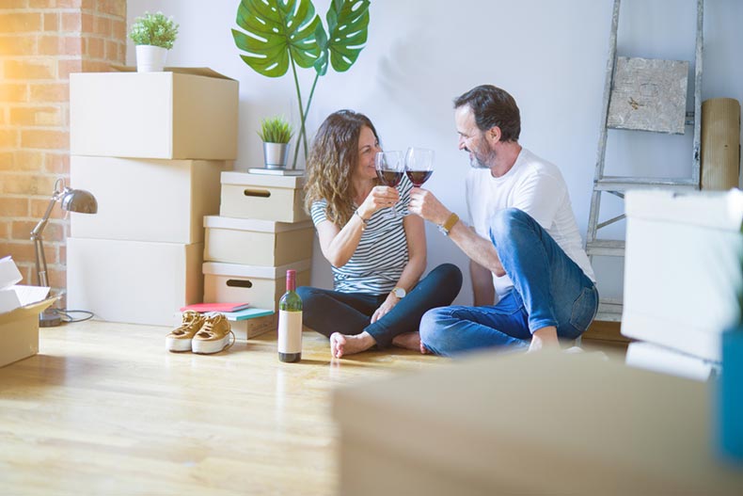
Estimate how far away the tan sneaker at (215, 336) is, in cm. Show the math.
Edge pixels: (191, 338), (235, 338)
True size across the view ≈ 16.1 cm
Size in the image = 235 - 191 = 44 px
Focal length ≈ 850 px
Distance = focal length * true size / size in the image = 850 * 16.1 / 44 = 311.0 cm
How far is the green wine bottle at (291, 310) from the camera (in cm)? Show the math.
Edge pixels: (291, 270), (289, 363)
True size across the view ≈ 32.4 cm
Size in the image = sqrt((291 - 289)^2 + (363 - 270)^2) = 93 px
Distance = focal length * true size / size in the image = 850 * 32.4 / 93 = 296.1 cm
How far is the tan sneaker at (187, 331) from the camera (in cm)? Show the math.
Edge pixels: (193, 310), (174, 352)
True size across the view ≈ 17.1 cm
Size in the image = sqrt((193 - 174)^2 + (352 - 310)^2) = 46 px
Distance = focal length * true size / size in the image = 850 * 17.1 / 46 = 316.0 cm
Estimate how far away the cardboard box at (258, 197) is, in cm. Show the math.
Edge pixels: (220, 194), (304, 200)
True size across the view ≈ 35.6 cm
Size in the image = sqrt((304 - 220)^2 + (200 - 194)^2) = 84 px
Distance = focal length * true size / size in the image = 850 * 35.6 / 84 = 360.2 cm
